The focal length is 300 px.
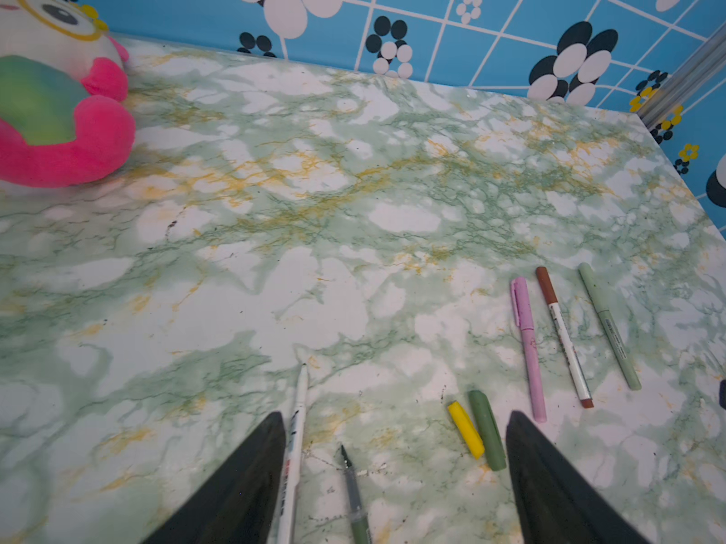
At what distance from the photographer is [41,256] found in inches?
10.71

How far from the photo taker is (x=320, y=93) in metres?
0.41

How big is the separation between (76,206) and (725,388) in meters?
0.49

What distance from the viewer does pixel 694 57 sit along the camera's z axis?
47.8cm

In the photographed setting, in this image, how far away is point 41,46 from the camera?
0.882 feet

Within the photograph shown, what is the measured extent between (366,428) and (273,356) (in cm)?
9.4

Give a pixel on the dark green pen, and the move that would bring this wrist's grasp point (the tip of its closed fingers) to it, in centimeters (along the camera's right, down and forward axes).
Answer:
[354, 499], offset (-1.4, 10.7, 13.4)

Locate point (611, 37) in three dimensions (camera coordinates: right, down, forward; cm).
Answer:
(42.2, -37.2, 45.3)

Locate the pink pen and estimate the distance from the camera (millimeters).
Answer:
[527,348], 294 millimeters

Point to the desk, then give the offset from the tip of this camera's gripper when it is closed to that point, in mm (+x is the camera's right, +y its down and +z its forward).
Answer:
(364, 236), offset (-5, -82, 231)

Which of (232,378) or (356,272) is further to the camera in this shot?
(356,272)

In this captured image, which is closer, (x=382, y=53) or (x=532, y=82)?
(x=382, y=53)

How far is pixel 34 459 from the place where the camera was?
223 millimetres

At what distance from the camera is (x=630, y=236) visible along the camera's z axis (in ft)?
1.31

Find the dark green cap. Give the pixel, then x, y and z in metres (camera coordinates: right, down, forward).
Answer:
(488, 429), at (0.108, 0.125, 0.257)

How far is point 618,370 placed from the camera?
0.31 meters

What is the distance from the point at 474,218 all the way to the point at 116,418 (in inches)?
14.52

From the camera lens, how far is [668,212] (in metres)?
0.44

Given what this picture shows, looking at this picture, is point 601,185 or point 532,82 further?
point 532,82

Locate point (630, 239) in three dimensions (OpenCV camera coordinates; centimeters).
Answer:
(38.3, -4.3, 39.6)

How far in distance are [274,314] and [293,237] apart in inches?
2.97
